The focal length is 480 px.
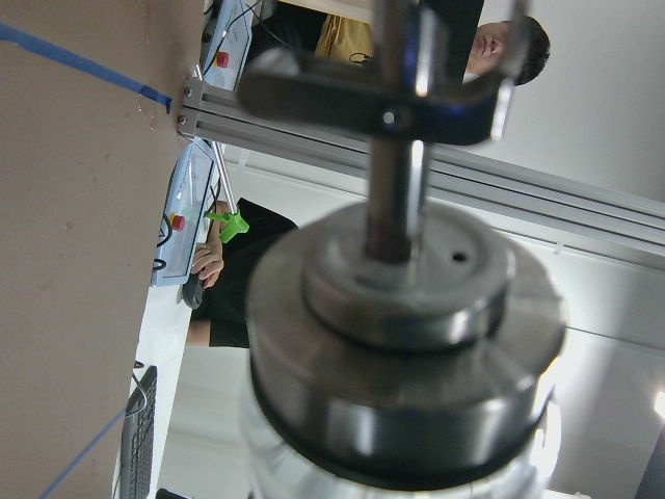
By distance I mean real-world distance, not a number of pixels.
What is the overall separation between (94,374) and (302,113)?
490mm

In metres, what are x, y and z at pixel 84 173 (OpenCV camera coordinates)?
(-0.207, -0.062, 0.398)

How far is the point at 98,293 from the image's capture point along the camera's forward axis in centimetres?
48.0

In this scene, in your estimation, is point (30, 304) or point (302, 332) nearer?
point (302, 332)

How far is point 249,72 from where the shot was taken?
0.140 m

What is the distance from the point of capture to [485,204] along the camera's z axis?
0.578 meters

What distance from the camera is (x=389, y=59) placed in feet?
0.408

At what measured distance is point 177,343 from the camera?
125.1 cm

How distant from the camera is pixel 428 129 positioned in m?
0.128

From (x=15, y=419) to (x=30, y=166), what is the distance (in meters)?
0.206

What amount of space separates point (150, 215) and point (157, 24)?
21.3cm

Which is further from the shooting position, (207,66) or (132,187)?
(207,66)

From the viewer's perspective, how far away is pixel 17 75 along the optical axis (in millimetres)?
291

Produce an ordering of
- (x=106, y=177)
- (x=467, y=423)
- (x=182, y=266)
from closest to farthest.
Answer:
(x=467, y=423), (x=106, y=177), (x=182, y=266)

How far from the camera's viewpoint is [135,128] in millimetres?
474

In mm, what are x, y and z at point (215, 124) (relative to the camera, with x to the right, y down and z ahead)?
(-139, -146, 566)

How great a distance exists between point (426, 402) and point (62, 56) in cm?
34.2

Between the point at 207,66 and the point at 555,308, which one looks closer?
the point at 555,308

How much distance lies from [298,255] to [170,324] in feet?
3.522

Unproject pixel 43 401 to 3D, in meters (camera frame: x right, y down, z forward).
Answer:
(-0.255, 0.135, 0.420)

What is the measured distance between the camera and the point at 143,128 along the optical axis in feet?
1.619

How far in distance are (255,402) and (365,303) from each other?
0.178 ft

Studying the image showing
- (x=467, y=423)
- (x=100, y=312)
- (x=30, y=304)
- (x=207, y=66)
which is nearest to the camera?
(x=467, y=423)
